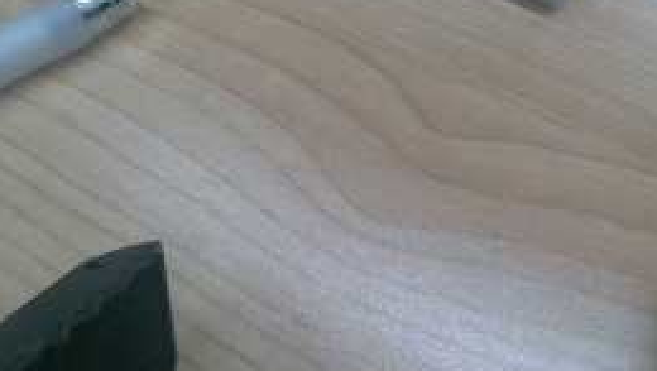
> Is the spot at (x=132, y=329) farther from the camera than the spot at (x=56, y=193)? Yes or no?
no
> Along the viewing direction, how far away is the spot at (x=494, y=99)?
12.1 cm
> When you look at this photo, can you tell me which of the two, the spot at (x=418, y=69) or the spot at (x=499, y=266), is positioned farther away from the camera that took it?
the spot at (x=418, y=69)
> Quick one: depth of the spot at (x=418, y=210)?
10.9 cm
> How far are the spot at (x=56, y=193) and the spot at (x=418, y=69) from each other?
8.2 cm
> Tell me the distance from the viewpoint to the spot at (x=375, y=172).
11.5 cm
